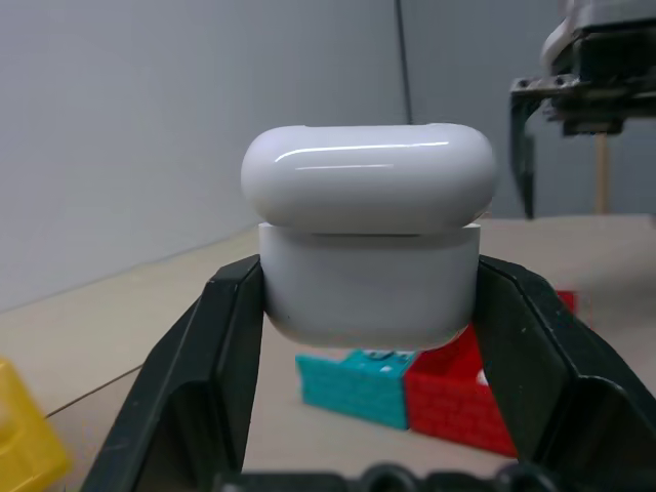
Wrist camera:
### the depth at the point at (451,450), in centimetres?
19.3 centimetres.

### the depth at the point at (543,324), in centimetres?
6.6 centimetres.

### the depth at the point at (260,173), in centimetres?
7.5 centimetres.

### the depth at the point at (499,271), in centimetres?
8.1 centimetres.

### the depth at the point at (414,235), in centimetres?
8.0 centimetres.

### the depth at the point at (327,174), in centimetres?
7.3 centimetres.

